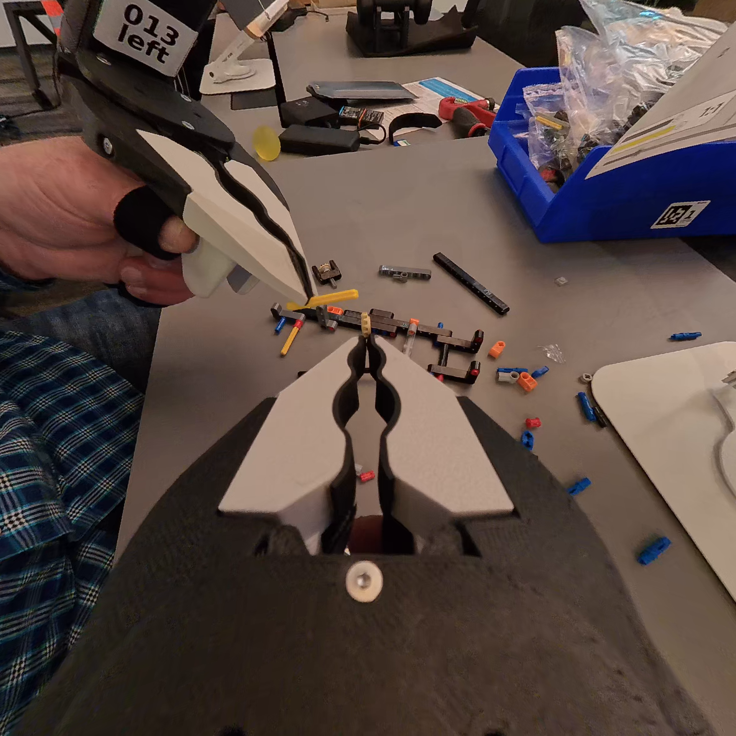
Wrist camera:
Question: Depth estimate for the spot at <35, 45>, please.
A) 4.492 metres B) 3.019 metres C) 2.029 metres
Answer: B

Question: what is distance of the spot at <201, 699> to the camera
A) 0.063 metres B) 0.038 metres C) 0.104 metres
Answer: B

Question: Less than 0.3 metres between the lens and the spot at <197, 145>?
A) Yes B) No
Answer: A

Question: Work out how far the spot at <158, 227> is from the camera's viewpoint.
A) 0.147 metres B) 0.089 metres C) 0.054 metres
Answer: A

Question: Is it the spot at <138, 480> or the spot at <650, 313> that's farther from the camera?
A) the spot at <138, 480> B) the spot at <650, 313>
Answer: B

